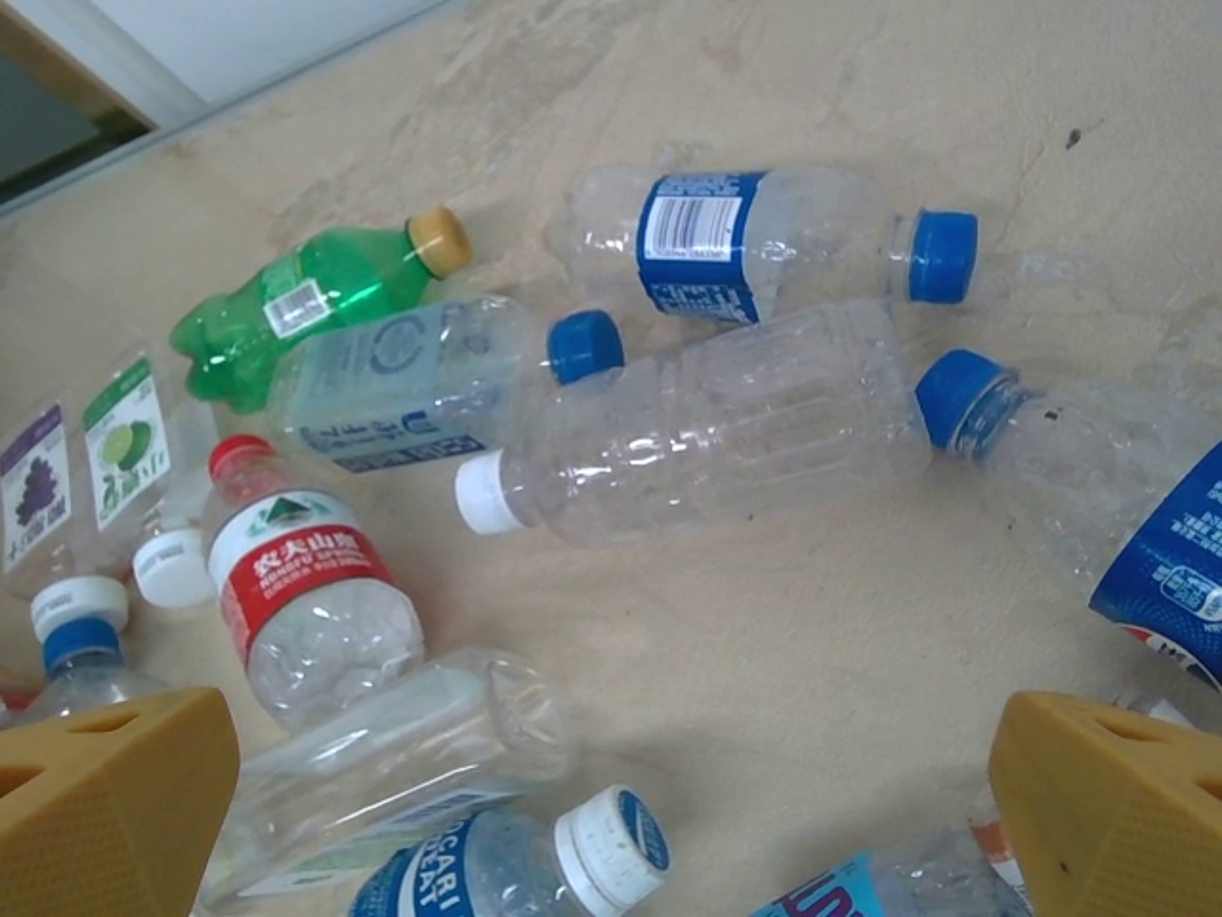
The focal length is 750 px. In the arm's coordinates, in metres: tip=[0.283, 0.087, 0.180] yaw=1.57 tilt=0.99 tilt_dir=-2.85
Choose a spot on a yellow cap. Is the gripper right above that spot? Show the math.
Yellow cap: at (440, 237)
Going straight down, the gripper lands at: (837, 783)
Gap right in the image ~ -0.143 m
Gap up in the image ~ 0.234 m
Image right, in the arm's axes = (cos(yaw), sin(yaw)) = (cos(1.57), sin(1.57)) = (0.001, 1.000)
Image up, in the arm's axes = (-sin(yaw), cos(yaw)) = (-1.000, 0.001)
Move = gap right * image right + gap up * image up = -0.143 * (0.001, 1.000) + 0.234 * (-1.000, 0.001) = (-0.234, -0.143) m
Goal = tip + move = (0.283, 0.087) + (-0.234, -0.143) = (0.049, -0.056) m
Length of the move = sqrt((-0.234)**2 + (-0.143)**2) = 0.274 m
Lined up (within 0.02 m)? 0.274 >= 0.02, so no
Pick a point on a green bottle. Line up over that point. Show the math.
Green bottle: at (346, 277)
Going straight down, the gripper lands at: (837, 783)
Gap right in the image ~ -0.186 m
Gap up in the image ~ 0.218 m
Image right, in the arm's axes = (cos(yaw), sin(yaw)) = (cos(1.57), sin(1.57)) = (0.001, 1.000)
Image up, in the arm's axes = (-sin(yaw), cos(yaw)) = (-1.000, 0.001)
Move = gap right * image right + gap up * image up = -0.186 * (0.001, 1.000) + 0.218 * (-1.000, 0.001) = (-0.218, -0.186) m
Goal = tip + move = (0.283, 0.087) + (-0.218, -0.186) = (0.065, -0.099) m
Length of the move = sqrt((-0.218)**2 + (-0.186)**2) = 0.287 m
Lined up before the move (within 0.02 m)? 0.287 >= 0.02, so no
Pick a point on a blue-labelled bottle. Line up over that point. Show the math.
Blue-labelled bottle: at (1100, 469)
Going straight down, the gripper lands at: (837, 783)
Gap right in the image ~ 0.082 m
Gap up in the image ~ 0.068 m
Image right, in the arm's axes = (cos(yaw), sin(yaw)) = (cos(1.57), sin(1.57)) = (0.001, 1.000)
Image up, in the arm's axes = (-sin(yaw), cos(yaw)) = (-1.000, 0.001)
Move = gap right * image right + gap up * image up = 0.082 * (0.001, 1.000) + 0.068 * (-1.000, 0.001) = (-0.068, 0.082) m
Goal = tip + move = (0.283, 0.087) + (-0.068, 0.082) = (0.215, 0.169) m
Length of the move = sqrt((-0.068)**2 + 0.082**2) = 0.107 m
Lined up before the move (within 0.02 m)? 0.107 >= 0.02, so no
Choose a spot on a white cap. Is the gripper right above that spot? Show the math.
White cap: at (613, 851)
Going straight down, the gripper lands at: (837, 783)
Gap right in the image ~ -0.055 m
Gap up in the image ~ -0.018 m
Image right, in the arm's axes = (cos(yaw), sin(yaw)) = (cos(1.57), sin(1.57)) = (0.001, 1.000)
Image up, in the arm's axes = (-sin(yaw), cos(yaw)) = (-1.000, 0.001)
Move = gap right * image right + gap up * image up = -0.055 * (0.001, 1.000) + (-0.018) * (-1.000, 0.001) = (0.018, -0.055) m
Goal = tip + move = (0.283, 0.087) + (0.018, -0.055) = (0.301, 0.032) m
Length of the move = sqrt(0.018**2 + (-0.055)**2) = 0.058 m
Lined up (within 0.02 m)? 0.058 >= 0.02, so no
